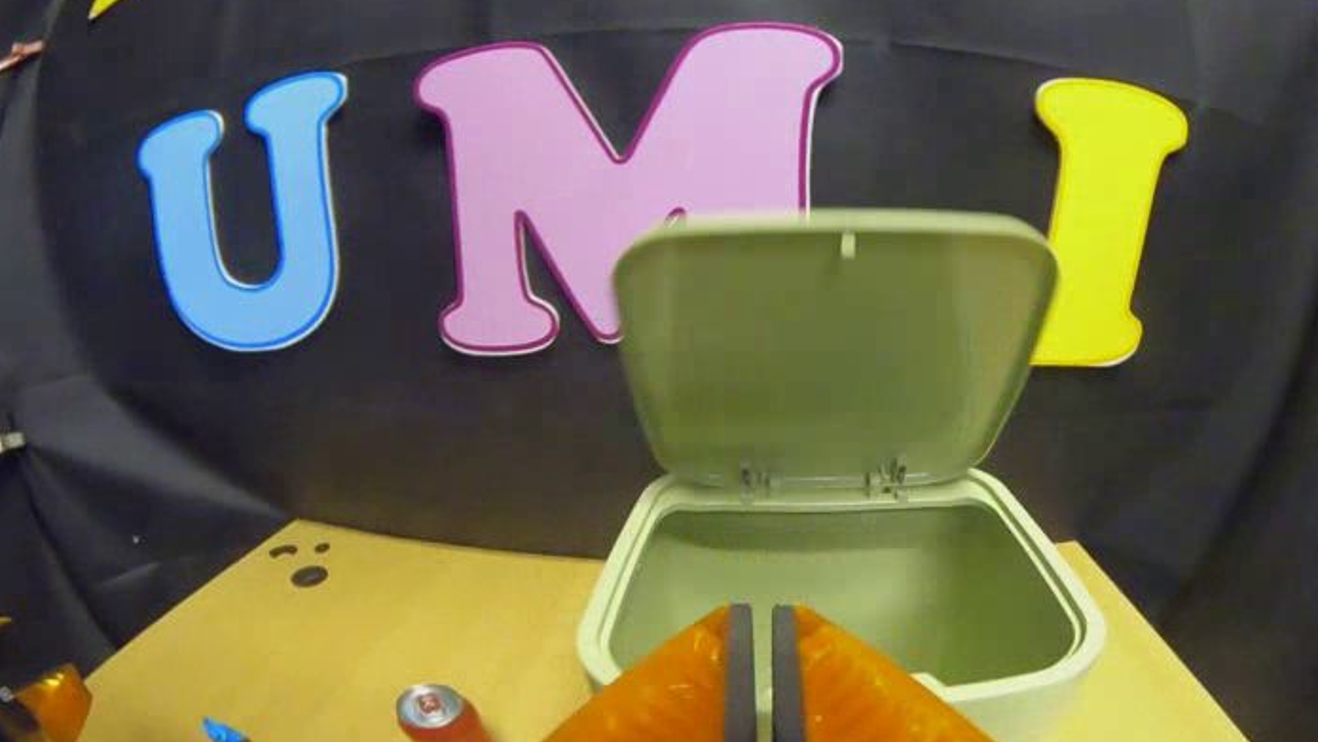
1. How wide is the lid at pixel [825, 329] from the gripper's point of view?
17.5 cm
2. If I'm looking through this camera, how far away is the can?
30.5 cm
